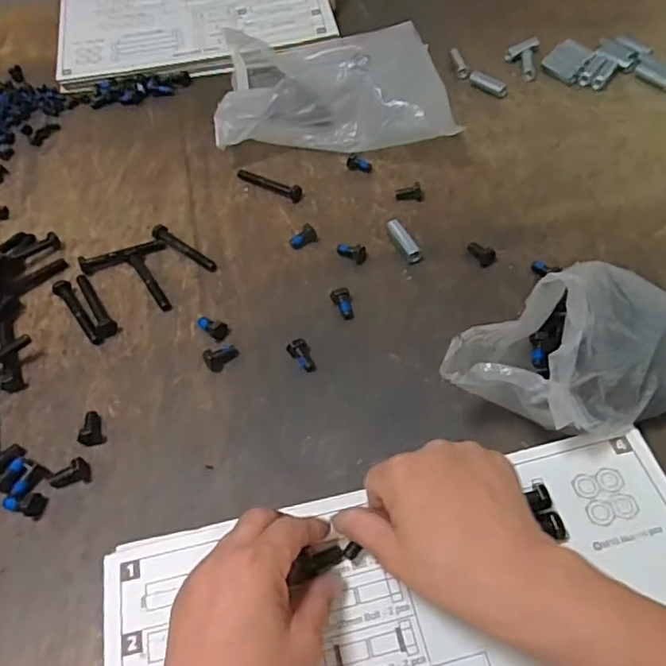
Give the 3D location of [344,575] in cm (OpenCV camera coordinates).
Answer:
(0.7, 15.2, 36.7)

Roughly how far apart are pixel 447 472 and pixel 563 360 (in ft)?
0.36

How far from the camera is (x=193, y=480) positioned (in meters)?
0.43

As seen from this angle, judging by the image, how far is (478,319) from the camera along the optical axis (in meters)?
0.51

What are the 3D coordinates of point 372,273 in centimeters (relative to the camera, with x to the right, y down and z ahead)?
(3.7, -5.6, 54.8)

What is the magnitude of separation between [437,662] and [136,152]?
0.62 m

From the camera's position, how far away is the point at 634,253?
1.761 feet

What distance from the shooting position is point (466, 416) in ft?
1.46

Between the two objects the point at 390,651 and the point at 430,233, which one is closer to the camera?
the point at 390,651

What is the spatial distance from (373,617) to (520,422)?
178 millimetres

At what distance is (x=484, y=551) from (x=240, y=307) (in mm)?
324

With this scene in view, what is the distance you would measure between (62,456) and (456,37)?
0.73 m

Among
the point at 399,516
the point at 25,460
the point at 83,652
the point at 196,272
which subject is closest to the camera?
the point at 399,516

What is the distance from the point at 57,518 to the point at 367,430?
23.4cm

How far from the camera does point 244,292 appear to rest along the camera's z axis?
0.55 metres

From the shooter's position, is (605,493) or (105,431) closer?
(605,493)

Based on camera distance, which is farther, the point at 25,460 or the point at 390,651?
the point at 25,460

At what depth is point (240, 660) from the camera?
272 millimetres

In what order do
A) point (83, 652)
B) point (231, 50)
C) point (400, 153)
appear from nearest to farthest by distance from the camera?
point (83, 652), point (400, 153), point (231, 50)

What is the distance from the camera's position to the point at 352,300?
1.726 ft

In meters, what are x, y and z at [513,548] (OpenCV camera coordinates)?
(0.087, 0.104, 0.280)

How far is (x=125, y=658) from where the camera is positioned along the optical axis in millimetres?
343

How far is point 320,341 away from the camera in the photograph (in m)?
0.50
